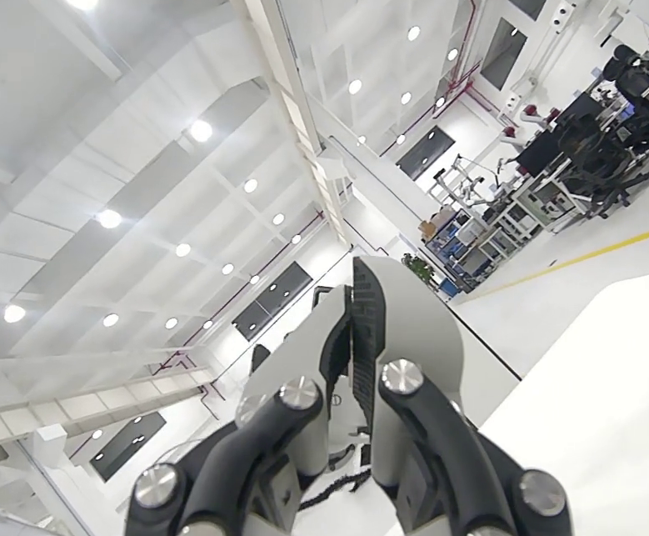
Prompt: From the surface at (608, 107), how far is the surface at (257, 65)? A rough figure will do.
Response: Between the surface at (608, 107) and the surface at (257, 65), the distance is 3.7 m.

Prompt: Which is at a greater distance from the camera, the surface at (294, 202) or the surface at (154, 212)?
Response: When the surface at (294, 202) and the surface at (154, 212) are compared by camera distance, the farther is the surface at (294, 202).

Prompt: How far off is the surface at (60, 25) from whoever took this picture? A rough figure will do.
Response: The surface at (60, 25) lies at roughly 2.6 m from the camera.

Prompt: Can you tell how far the surface at (152, 111) is from the camera? A rough figure will do.
Response: Along the camera's viewing axis, the surface at (152, 111) is 3.3 m out.

Prompt: How far from the camera would you say the surface at (257, 65) is? A rough figure will do.
Response: The estimated depth of the surface at (257, 65) from the camera is 3.8 m.

Prompt: From the camera, how far is the surface at (291, 32)? A rough figure will do.
Response: The image puts the surface at (291, 32) at a depth of 3.7 m.

